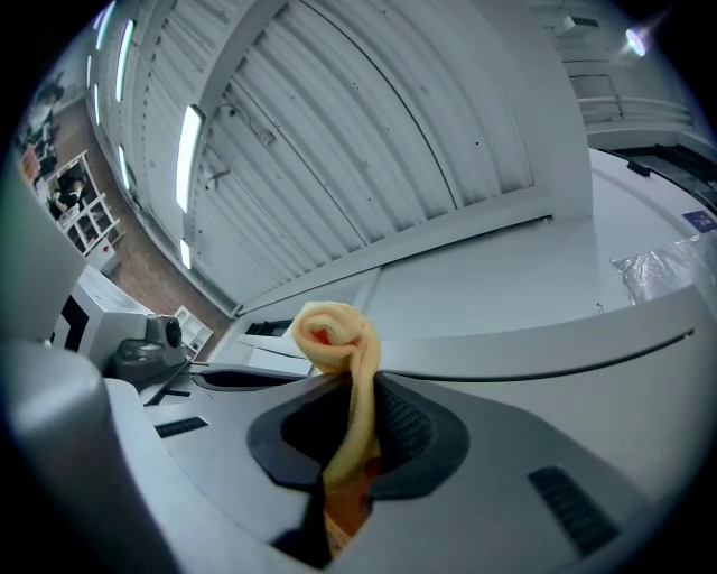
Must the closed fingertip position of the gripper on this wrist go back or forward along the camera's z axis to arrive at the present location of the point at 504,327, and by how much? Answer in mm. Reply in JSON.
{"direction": "forward", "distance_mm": 361}

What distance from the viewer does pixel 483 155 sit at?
0.66 meters

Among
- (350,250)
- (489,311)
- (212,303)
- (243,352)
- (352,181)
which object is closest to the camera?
(243,352)

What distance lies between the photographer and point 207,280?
11.719 feet

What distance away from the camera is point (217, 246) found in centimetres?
229.1

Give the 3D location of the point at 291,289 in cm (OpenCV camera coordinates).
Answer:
(-88.7, 2.4, 206.1)

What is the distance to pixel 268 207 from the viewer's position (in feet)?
4.66

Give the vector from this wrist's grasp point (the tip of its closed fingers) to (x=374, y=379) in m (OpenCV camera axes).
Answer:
(0.015, 0.005, -0.007)

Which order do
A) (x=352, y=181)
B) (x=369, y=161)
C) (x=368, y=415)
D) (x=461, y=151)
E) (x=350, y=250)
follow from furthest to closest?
(x=350, y=250) → (x=352, y=181) → (x=369, y=161) → (x=461, y=151) → (x=368, y=415)

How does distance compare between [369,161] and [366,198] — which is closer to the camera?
[369,161]

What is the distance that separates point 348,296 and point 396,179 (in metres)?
0.97

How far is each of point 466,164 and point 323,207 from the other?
1039 mm

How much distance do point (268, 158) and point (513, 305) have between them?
176.2cm

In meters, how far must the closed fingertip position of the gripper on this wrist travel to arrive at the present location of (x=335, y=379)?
0.01

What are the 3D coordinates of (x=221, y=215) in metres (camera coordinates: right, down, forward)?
(-1.803, -0.927, 1.714)

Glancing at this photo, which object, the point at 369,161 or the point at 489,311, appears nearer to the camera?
the point at 489,311

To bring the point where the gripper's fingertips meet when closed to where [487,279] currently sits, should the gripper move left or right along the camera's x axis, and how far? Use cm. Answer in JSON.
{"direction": "right", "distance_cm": 54.9}

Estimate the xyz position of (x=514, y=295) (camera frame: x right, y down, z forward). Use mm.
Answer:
(571, 28, 508)

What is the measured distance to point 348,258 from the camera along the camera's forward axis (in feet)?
4.85

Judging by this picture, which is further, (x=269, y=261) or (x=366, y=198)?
(x=269, y=261)

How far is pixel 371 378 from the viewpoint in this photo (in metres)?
0.10

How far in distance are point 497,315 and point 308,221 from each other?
1477 mm

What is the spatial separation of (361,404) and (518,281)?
0.76 m

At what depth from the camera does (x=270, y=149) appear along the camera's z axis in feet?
3.23

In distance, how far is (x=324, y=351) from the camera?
0.320 ft

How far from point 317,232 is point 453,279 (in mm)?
1187

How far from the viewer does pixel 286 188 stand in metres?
1.22
